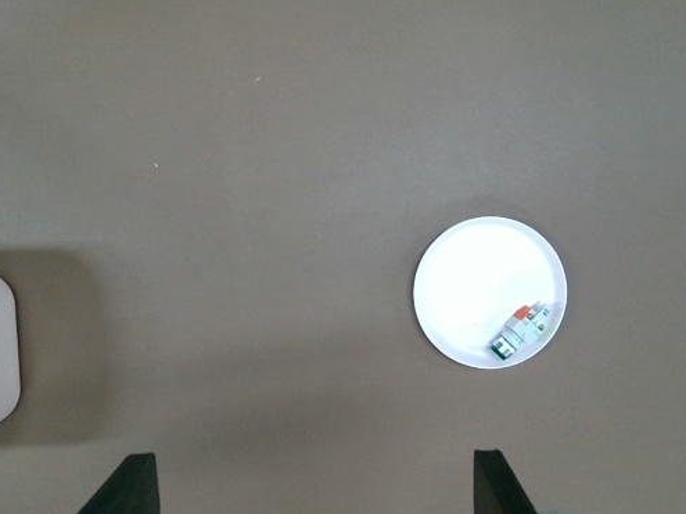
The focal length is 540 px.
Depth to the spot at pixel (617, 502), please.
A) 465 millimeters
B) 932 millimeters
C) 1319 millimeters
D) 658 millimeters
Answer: D
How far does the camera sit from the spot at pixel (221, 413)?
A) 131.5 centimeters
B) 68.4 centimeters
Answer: B
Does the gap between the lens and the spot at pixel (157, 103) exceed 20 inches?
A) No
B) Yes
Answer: B
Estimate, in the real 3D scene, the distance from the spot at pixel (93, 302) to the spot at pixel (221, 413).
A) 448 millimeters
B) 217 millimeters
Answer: B
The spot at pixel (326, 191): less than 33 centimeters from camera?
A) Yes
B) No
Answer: B
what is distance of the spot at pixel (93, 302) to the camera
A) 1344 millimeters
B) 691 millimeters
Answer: B
